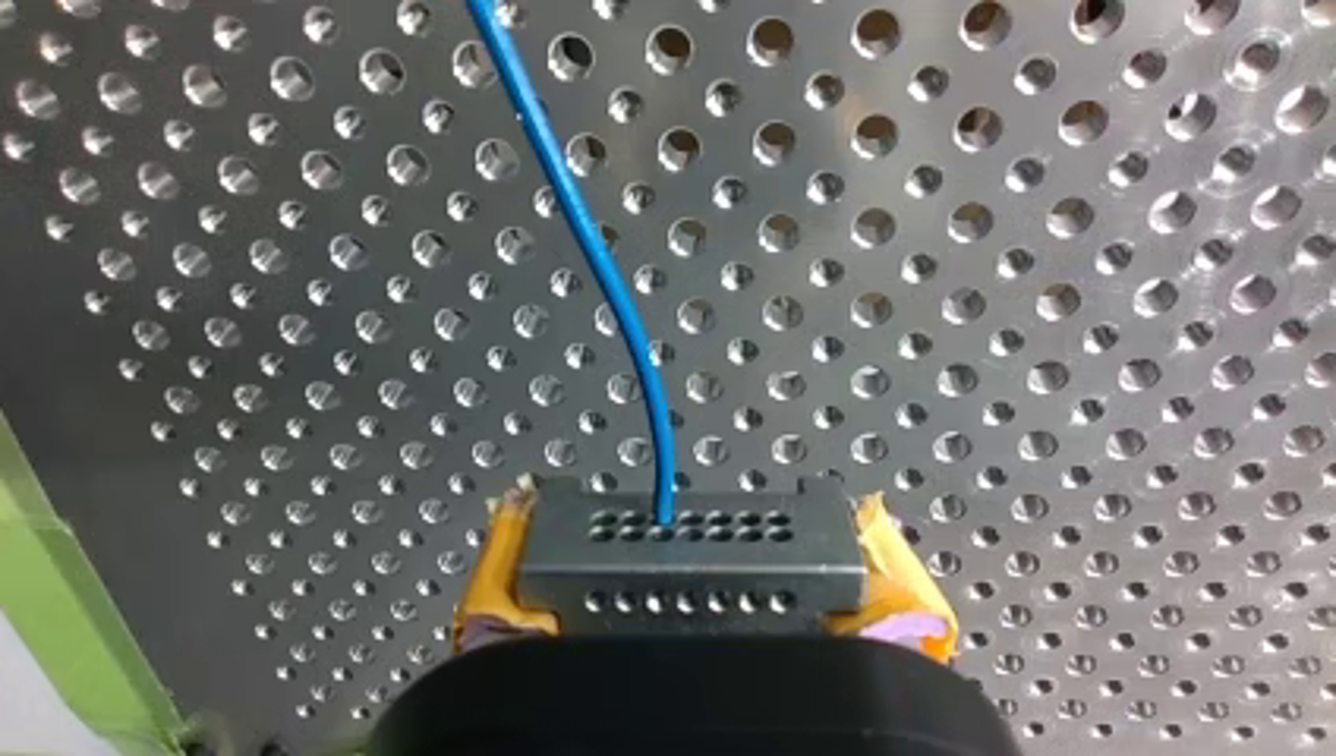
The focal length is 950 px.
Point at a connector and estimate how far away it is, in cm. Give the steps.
Position in the image: (688, 578)
Edge pixels: (524, 554), (861, 554)
Size in pixels = 861 - 524 = 337 px
True size ~ 4.1 cm
Depth = focal length * true size / size in pixels = 950 * 4.1 / 337 = 11.6 cm
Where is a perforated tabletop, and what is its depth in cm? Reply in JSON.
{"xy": [1025, 316], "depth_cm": 21.4}
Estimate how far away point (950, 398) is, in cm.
22.8
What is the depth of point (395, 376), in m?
0.24
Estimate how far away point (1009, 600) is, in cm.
26.4
